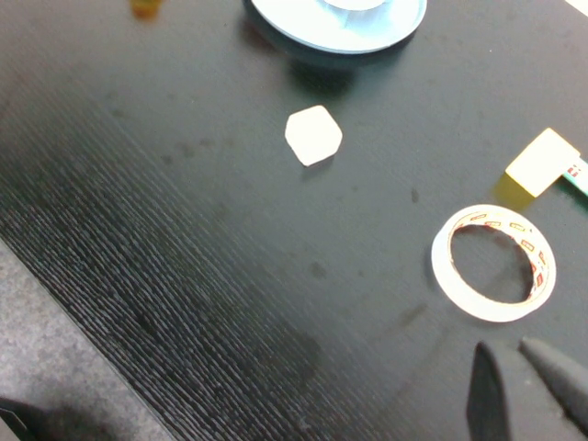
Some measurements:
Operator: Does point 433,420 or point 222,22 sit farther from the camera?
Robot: point 222,22
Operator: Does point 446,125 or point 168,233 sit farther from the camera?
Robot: point 446,125
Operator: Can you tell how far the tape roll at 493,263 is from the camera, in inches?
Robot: 17.7 inches
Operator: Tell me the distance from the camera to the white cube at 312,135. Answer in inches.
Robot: 17.9 inches
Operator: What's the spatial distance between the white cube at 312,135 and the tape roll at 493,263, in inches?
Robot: 7.0 inches
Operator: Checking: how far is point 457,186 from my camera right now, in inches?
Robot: 18.8 inches
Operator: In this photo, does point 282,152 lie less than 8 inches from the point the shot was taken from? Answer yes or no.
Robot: no
